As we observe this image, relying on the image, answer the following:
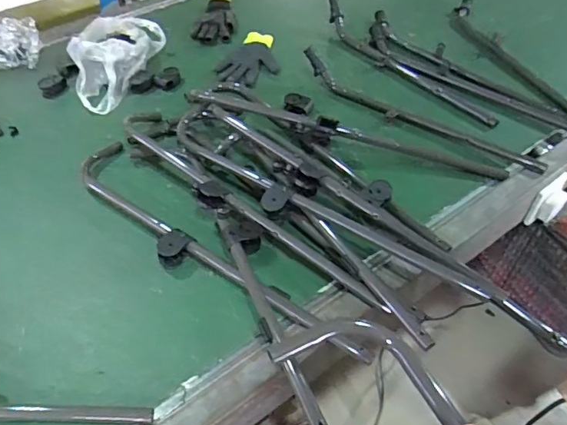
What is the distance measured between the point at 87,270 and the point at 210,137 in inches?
14.49

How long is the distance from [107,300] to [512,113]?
0.878 meters

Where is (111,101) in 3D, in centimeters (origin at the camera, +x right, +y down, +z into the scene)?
(-38.7, -24.7, 107.1)

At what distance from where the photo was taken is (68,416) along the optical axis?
59.6 centimetres

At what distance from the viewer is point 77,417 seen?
0.597 meters

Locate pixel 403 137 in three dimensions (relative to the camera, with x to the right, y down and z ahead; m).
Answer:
(0.239, -0.150, 0.986)

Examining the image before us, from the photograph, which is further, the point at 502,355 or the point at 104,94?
the point at 502,355

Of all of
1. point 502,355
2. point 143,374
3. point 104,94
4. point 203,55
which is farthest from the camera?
point 502,355

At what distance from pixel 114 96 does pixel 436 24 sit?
2.899 feet

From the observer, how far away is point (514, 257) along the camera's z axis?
1673 millimetres

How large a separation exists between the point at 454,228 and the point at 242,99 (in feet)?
1.711

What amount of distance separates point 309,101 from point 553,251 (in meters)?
0.968

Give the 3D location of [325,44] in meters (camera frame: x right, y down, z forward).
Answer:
(0.105, -0.427, 1.253)

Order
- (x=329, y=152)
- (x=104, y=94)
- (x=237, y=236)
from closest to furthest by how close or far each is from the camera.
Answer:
1. (x=237, y=236)
2. (x=329, y=152)
3. (x=104, y=94)

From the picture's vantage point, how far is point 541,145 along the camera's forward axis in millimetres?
991

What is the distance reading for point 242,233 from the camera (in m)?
0.754

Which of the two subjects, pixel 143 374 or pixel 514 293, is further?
pixel 514 293

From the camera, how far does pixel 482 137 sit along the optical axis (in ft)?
3.248

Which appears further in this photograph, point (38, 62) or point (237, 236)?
point (38, 62)

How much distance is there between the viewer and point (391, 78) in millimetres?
1152

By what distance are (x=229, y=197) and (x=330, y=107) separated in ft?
1.166

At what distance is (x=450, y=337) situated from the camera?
169.8 cm

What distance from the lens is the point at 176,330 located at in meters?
0.687
